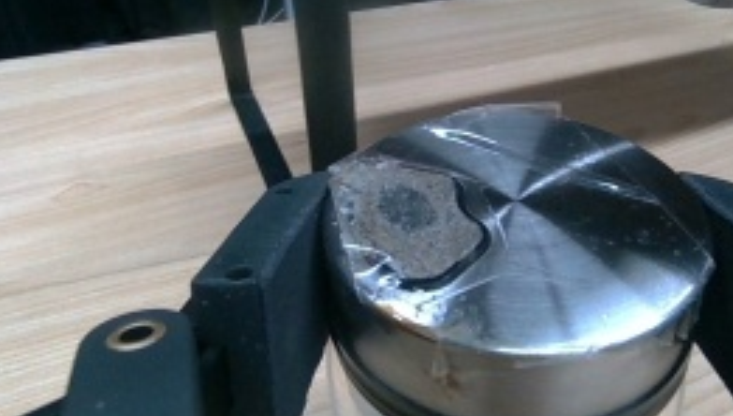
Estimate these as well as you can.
Q1. How far away does the spot at (x=60, y=113) sit from the point where this was shot?
A1. It's 27.4 cm away.

Q2. Distance from camera: which is greater, the spot at (x=68, y=355) or the spot at (x=442, y=113)?
A2. The spot at (x=442, y=113) is farther.

Q3. From this vantage point, how far off is the spot at (x=259, y=310)?
A3. I'd estimate 7.1 cm.

Q4. Q: distance between the spot at (x=442, y=113) and the spot at (x=127, y=54)?
A4. roughly 16.9 cm

Q5. Taking depth into account, what's the distance between the spot at (x=276, y=37) and the spot at (x=60, y=113)?
A5. approx 11.4 cm

Q6. distance from camera to the spot at (x=127, y=54)?
A6. About 32.3 cm.

Q7. I'd like the distance from the camera to the spot at (x=276, y=37).
A7. Around 33.5 cm.

Q8. Need depth of the spot at (x=15, y=262) from the camera.
A8. The spot at (x=15, y=262) sits about 19.8 cm away.

